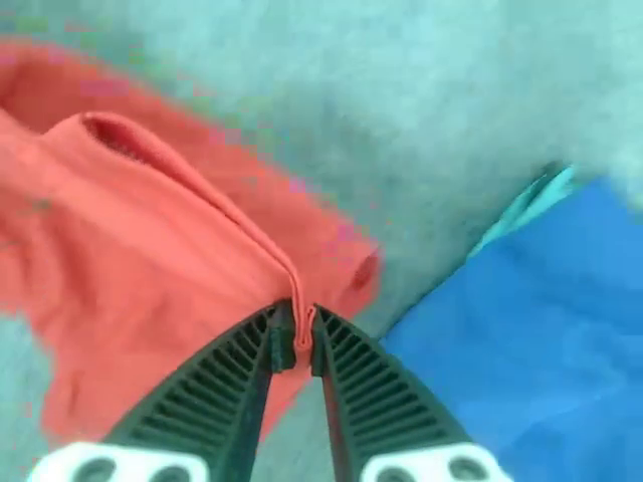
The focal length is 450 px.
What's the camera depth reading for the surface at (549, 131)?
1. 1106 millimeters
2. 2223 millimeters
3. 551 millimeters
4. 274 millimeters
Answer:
4.
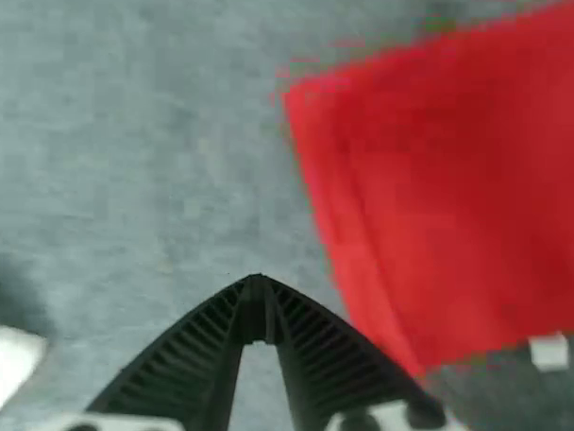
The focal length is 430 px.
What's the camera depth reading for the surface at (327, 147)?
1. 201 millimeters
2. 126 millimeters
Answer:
1.
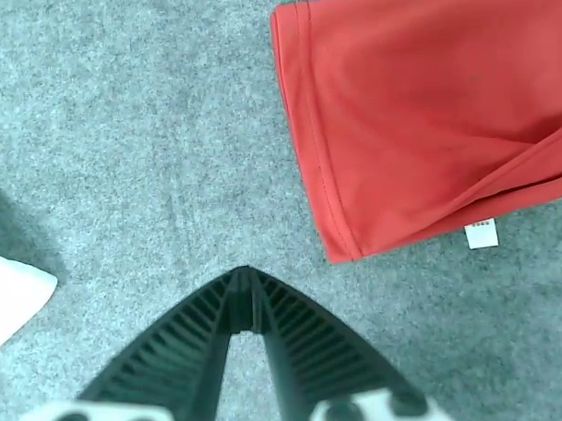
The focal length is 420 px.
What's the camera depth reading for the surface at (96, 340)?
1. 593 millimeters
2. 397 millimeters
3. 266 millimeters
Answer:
3.
